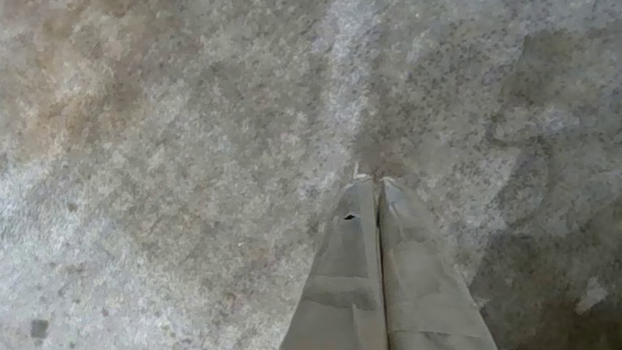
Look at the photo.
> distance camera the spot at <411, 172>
50.0 cm.
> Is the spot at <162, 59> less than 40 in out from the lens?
Yes.
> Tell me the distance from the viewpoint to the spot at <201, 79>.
50.0 cm.
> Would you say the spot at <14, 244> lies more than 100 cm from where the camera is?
No.
